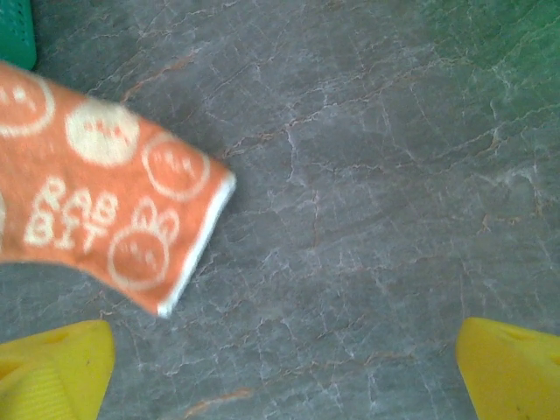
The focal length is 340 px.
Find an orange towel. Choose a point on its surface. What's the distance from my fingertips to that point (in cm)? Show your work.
Where the fingertips would meet: at (284, 335), depth ≈ 9.3 cm
Orange towel: at (108, 197), depth ≈ 24.9 cm
Forward = object depth − fingertip depth = 24.9 − 9.3 = 15.6 cm
Right of the fingertips ≈ -12.9 cm
Down from the fingertips ≈ -4.2 cm
Distance = √(forward² + right² + down²) = √(15.6² + (-12.9)² + (-4.2)²) = 20.7 cm
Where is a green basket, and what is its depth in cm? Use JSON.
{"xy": [18, 50], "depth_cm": 31.2}
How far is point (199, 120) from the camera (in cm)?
27.9
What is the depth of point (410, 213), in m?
0.23
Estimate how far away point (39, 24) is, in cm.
34.8
